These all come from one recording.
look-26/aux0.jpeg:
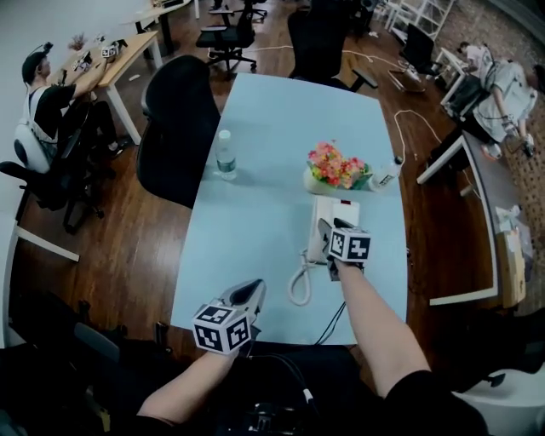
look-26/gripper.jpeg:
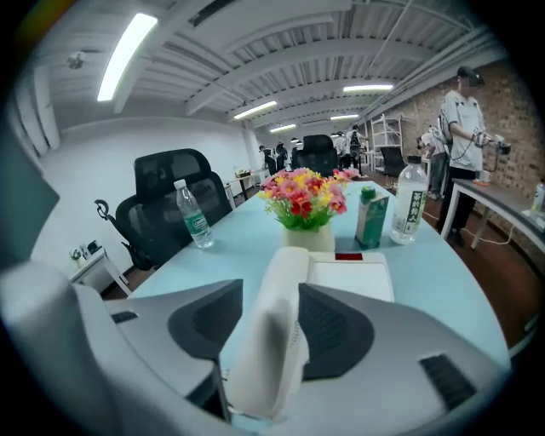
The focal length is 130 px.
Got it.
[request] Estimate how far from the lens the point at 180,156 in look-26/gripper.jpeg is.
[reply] 0.456 m
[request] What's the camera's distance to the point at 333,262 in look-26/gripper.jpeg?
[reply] 0.164 m
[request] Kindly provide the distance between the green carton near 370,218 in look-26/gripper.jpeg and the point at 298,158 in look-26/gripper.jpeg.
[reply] 1.105 m
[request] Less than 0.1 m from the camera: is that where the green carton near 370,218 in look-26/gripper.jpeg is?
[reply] No
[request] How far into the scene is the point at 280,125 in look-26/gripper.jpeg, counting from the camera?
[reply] 4.672 m
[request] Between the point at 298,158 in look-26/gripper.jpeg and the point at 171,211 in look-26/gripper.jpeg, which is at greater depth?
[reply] The point at 298,158 in look-26/gripper.jpeg
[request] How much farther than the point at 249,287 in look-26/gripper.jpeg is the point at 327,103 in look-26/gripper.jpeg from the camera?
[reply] 3.115 m
